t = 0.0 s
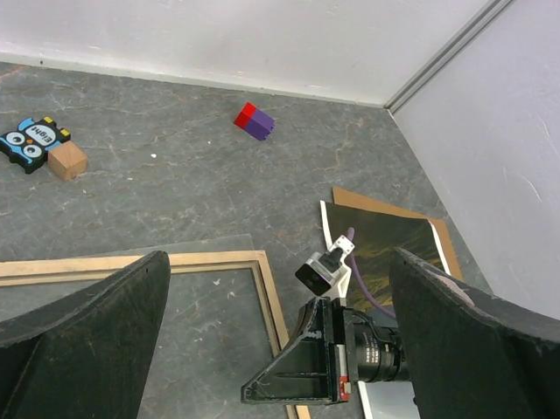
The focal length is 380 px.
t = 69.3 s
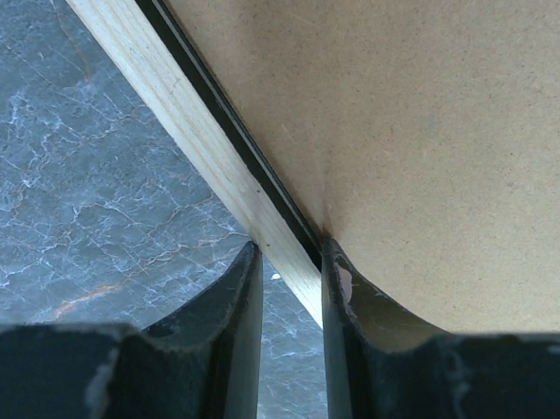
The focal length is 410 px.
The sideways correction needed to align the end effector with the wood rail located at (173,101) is 3.6 centimeters to the left.
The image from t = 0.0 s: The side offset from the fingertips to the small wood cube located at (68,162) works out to 24.6 centimeters to the left.
